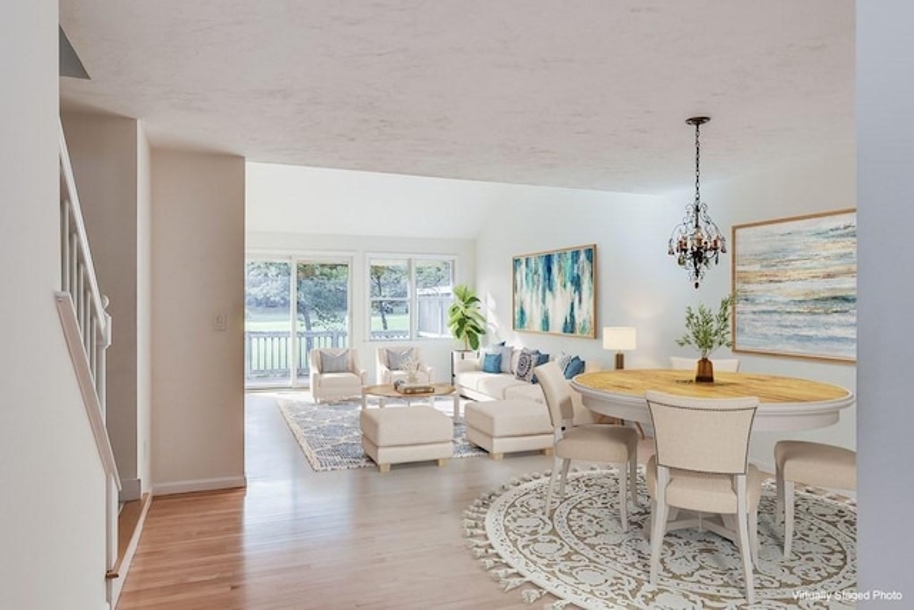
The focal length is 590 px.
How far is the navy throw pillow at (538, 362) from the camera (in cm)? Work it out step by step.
Endpoints: (537, 350), (533, 384)
Real size: about 42.3 cm
Size in pixels = sqrt((537 - 533)^2 + (384 - 350)^2) = 34 px
Distance = focal length * real size / size in pixels = 590 * 42.3 / 34 = 734.0 cm
